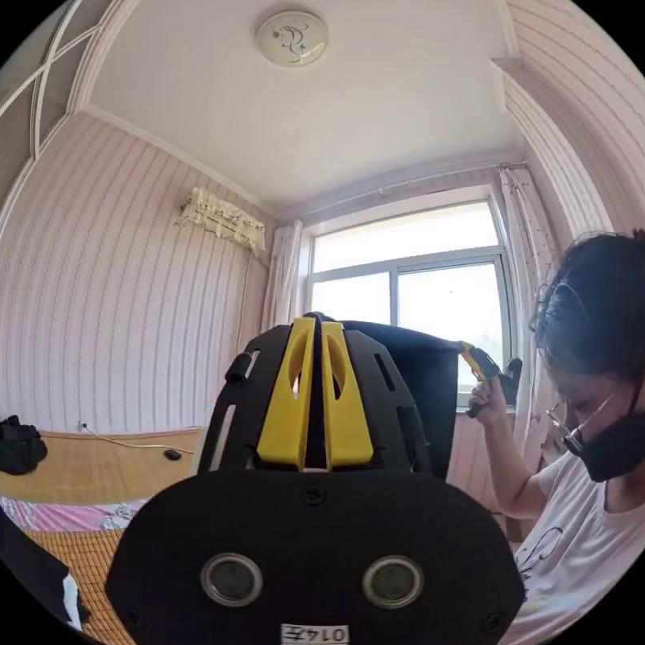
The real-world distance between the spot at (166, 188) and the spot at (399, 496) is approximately 3.1 meters.
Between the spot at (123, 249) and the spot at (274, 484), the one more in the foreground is the spot at (274, 484).
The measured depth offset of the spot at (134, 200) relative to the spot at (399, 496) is 1.6 meters.
